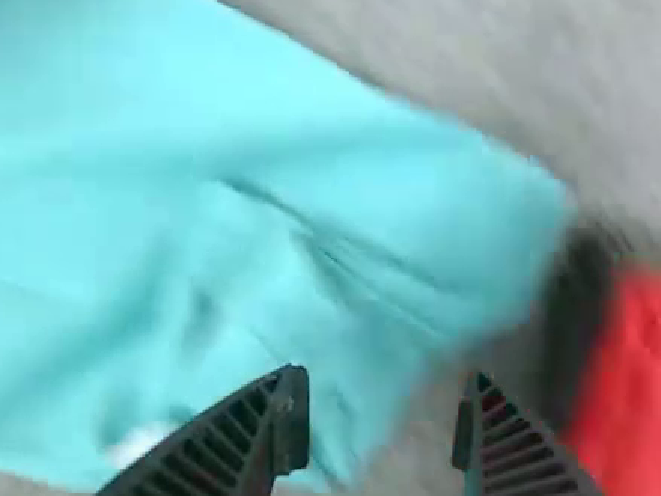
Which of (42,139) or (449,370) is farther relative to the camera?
(449,370)

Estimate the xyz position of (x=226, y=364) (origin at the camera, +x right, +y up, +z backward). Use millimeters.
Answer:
(-33, -37, -216)

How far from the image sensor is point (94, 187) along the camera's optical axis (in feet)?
0.69

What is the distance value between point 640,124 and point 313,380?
0.515 feet

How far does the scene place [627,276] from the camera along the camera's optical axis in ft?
0.67

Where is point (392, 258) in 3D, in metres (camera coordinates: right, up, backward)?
(0.021, -0.004, -0.231)

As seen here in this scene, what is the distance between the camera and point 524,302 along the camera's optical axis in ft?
0.79

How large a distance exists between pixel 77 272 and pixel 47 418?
0.04 metres

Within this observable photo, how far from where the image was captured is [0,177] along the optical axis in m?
0.20

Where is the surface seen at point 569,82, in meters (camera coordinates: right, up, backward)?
(0.088, 0.061, -0.251)

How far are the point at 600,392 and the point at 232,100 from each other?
147mm

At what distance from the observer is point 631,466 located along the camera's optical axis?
0.630ft

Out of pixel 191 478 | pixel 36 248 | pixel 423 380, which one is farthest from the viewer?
pixel 423 380

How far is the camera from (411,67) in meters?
0.24

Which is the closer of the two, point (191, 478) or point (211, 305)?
point (191, 478)

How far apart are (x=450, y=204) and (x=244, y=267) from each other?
75 millimetres

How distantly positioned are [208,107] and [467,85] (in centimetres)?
9.1

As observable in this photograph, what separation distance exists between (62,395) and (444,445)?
4.91 inches

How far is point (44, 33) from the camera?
0.21 m

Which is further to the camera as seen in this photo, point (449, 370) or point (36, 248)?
point (449, 370)

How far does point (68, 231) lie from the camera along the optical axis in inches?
8.18

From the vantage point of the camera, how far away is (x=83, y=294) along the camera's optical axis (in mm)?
208

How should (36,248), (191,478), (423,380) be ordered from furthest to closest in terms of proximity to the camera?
(423,380) > (36,248) > (191,478)
